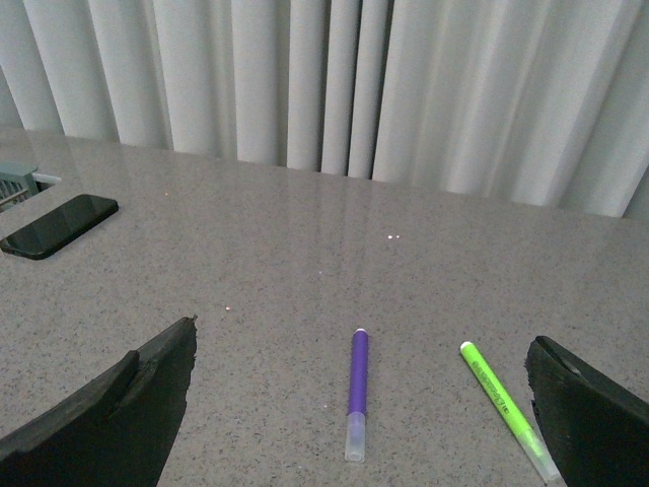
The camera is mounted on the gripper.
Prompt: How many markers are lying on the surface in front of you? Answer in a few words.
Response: Two markers

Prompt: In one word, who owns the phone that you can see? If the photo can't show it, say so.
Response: Unknown

Prompt: What's the depth to the black phone @ (61,226), in cm? No need to be exact. Write numbers in words.
Response: fifty-five centimetres

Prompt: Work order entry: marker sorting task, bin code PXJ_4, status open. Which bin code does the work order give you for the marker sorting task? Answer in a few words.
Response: Bin code PXJ_4

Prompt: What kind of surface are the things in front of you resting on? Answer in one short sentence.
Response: They are resting on a speckled grey-brown surface.

